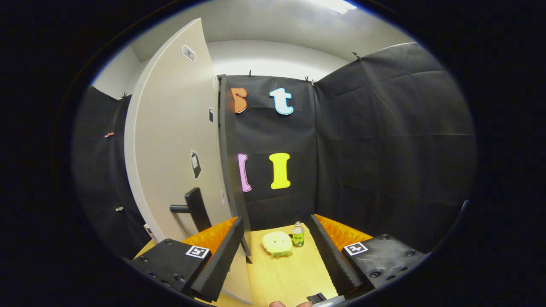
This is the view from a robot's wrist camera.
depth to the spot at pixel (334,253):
7.0 centimetres.
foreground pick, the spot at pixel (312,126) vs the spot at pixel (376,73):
The spot at pixel (376,73).
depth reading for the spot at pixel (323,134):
96.0 centimetres.
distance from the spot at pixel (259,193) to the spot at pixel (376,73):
117.0 centimetres.
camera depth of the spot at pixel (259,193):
94.2 centimetres.
